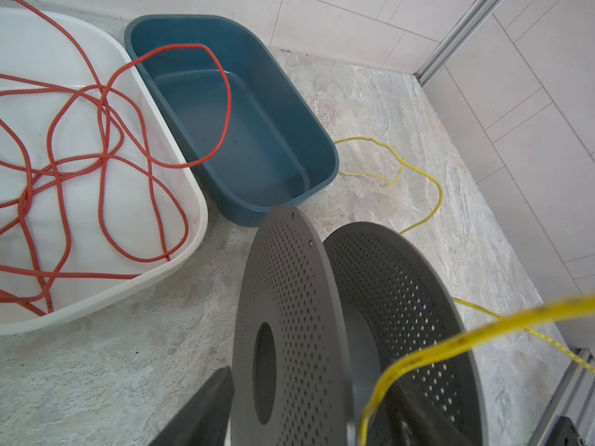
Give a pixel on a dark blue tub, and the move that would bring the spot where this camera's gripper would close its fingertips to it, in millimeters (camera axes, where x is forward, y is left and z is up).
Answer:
(235, 210), offset (163, 66, 67)

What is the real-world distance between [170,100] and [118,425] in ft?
1.049

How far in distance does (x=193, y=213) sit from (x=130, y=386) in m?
0.143

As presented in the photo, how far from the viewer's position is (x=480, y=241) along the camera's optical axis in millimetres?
495

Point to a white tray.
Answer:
[180,251]

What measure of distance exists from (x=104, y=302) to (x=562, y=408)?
2.234ft

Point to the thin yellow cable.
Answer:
(505, 319)

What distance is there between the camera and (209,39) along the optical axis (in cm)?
34.4

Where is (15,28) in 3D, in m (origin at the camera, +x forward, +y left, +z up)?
(0.235, 0.239, 0.156)

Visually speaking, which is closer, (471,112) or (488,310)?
(488,310)

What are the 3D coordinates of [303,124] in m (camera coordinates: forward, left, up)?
(0.344, -0.009, 0.123)

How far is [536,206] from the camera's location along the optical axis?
1.793ft

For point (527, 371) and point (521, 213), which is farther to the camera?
point (521, 213)

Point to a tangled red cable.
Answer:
[99, 115]

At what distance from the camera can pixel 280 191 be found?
1.114ft

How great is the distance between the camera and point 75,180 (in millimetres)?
249

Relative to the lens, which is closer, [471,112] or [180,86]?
[180,86]

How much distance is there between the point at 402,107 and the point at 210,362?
597 millimetres

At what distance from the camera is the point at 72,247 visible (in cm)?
22.7

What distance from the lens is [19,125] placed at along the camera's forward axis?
9.72 inches

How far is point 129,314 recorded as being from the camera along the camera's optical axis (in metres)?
0.225
